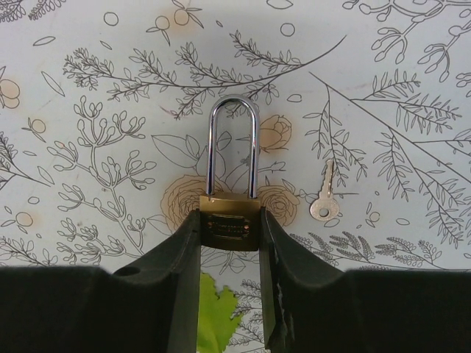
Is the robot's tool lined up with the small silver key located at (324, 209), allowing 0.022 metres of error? No.
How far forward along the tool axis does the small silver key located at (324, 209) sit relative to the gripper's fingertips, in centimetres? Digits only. 0.7
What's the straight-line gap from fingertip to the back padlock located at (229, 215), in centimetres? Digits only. 1.0
